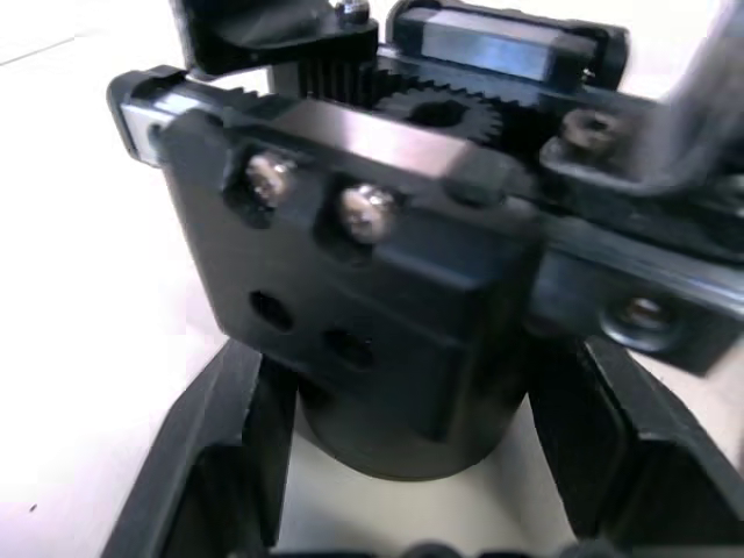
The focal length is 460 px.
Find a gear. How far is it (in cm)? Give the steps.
Location: (456, 113)
Edges: (392, 95), (502, 126)
Span in pixels = sqrt((502 - 392)^2 + (126 - 95)^2) = 114 px
Physical span ≈ 1.4 cm
Depth = focal length * physical span / span in pixels = 460 * 1.4 / 114 = 5.6 cm
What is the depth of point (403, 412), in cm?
5.3
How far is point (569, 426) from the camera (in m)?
0.07
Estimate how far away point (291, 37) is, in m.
0.06
